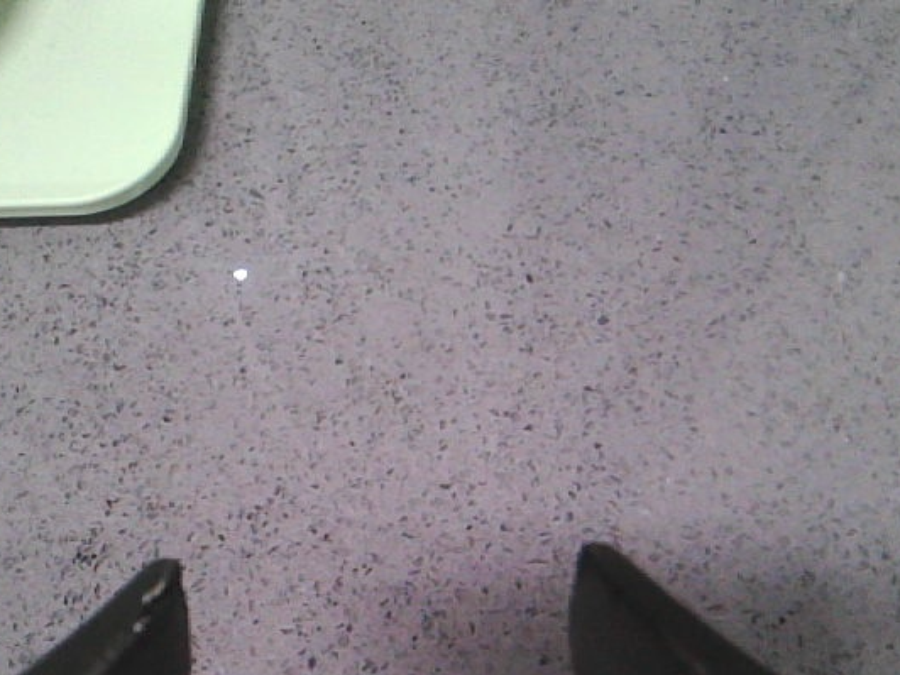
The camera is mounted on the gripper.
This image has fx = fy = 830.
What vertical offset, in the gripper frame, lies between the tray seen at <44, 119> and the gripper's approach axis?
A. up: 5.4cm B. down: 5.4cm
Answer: A.
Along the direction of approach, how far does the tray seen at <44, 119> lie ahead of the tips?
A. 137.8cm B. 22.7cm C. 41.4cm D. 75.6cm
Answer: B.
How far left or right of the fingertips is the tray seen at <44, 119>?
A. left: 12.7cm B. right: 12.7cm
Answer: A.
